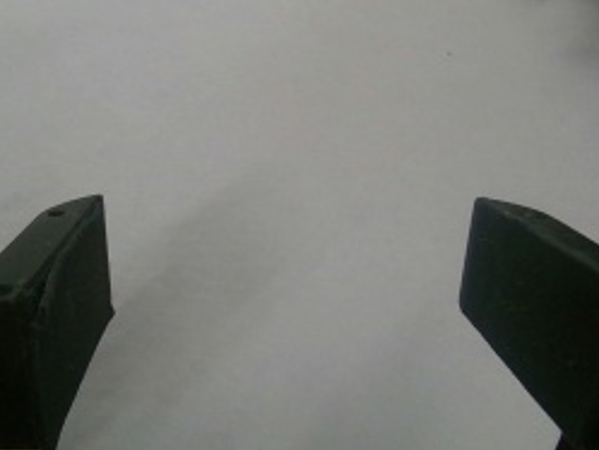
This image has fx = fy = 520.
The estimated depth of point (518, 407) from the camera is 17.4cm.
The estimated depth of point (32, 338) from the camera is 6.4cm.
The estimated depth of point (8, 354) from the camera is 6.3cm.
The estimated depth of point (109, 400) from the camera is 12.2cm.
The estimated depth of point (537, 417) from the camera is 17.6cm.
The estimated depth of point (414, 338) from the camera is 16.9cm.
